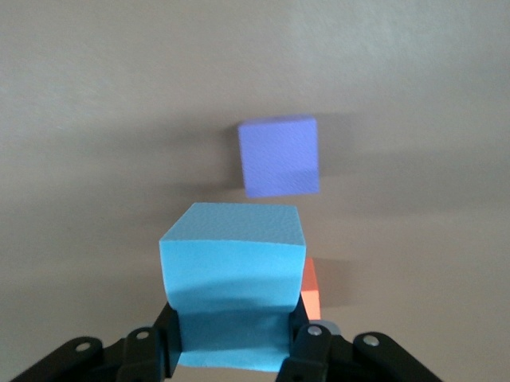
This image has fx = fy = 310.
Teleop here, how wide is the sky-blue block at (233, 258) so I can set the jaws? -> 5.6 cm or so.
Along the viewing direction, how far away is the orange block at (308, 286)? -> I'd estimate 29.6 cm.
How long is it, the sky-blue block at (233, 258)? -> Maybe 7.9 cm.
Checking: how far is the sky-blue block at (233, 258) from my camera right now? -> About 12.1 cm from the camera.
